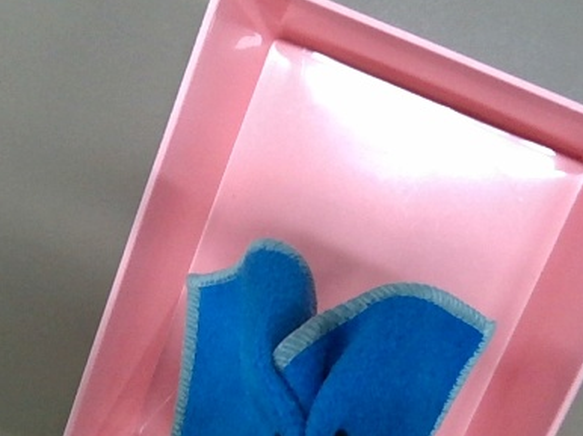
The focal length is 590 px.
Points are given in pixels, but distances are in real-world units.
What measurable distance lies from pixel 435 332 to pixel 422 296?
1.2 centimetres

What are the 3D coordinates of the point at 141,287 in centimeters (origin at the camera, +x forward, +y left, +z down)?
(34.0, 8.4, 4.0)

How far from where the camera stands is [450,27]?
0.36 metres

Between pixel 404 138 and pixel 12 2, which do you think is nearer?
pixel 404 138

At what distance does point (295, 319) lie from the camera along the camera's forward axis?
175mm

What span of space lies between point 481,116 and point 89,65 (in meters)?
0.26

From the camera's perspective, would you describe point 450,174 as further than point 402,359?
Yes

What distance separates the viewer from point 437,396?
0.550ft

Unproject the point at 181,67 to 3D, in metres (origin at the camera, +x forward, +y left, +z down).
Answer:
(0.393, 0.070, -0.097)

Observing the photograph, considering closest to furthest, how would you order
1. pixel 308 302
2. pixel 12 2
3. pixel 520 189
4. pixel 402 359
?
pixel 402 359
pixel 308 302
pixel 520 189
pixel 12 2

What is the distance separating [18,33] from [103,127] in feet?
0.27

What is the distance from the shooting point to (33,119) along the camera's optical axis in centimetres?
41.2

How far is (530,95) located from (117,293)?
23.1 centimetres

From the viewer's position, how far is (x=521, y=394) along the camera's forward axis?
0.33m

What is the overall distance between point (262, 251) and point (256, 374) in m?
0.06

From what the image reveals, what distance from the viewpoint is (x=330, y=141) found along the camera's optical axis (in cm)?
38.2

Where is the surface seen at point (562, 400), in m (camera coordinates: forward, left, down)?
(0.276, -0.136, 0.092)

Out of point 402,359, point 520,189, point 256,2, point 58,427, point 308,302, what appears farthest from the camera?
point 58,427

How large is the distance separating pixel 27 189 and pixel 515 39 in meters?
0.34

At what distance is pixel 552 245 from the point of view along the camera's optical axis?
36.8 centimetres

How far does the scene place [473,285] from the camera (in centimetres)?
37.8

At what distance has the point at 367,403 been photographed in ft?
0.51

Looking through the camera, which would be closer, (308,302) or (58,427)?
(308,302)
